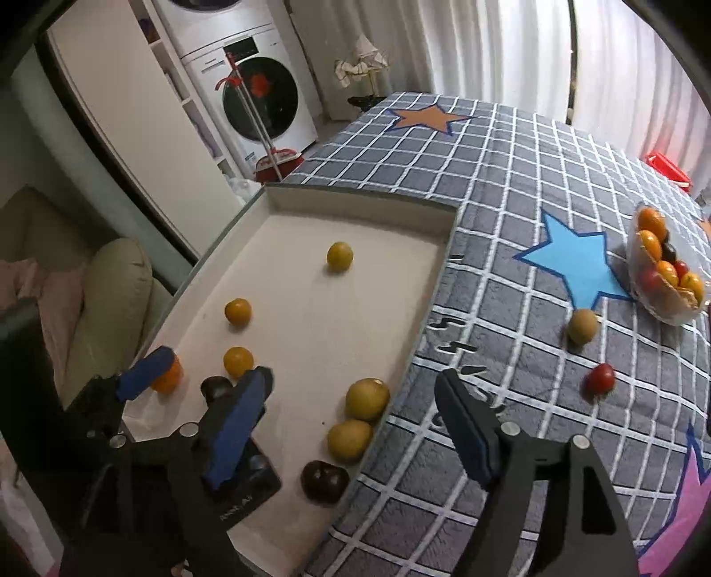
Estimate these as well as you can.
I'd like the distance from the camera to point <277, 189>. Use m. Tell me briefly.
Close to 0.272 m.
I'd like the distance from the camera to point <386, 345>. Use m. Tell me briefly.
Close to 0.185 m.
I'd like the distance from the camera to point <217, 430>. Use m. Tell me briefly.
Close to 0.072 m.
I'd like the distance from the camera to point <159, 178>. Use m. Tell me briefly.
Close to 0.635 m.
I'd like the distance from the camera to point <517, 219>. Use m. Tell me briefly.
Close to 0.218 m.
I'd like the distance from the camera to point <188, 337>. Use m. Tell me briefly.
Close to 0.229 m.
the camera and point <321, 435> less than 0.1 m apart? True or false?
false
